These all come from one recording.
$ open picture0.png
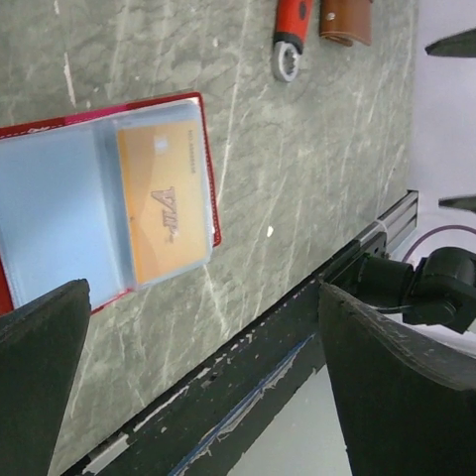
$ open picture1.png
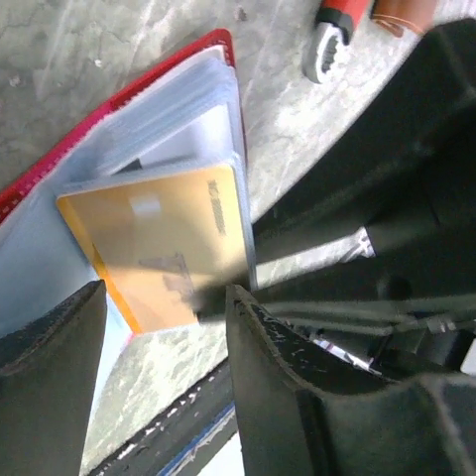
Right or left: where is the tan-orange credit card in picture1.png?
left
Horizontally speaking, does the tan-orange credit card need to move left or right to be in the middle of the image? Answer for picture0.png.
right
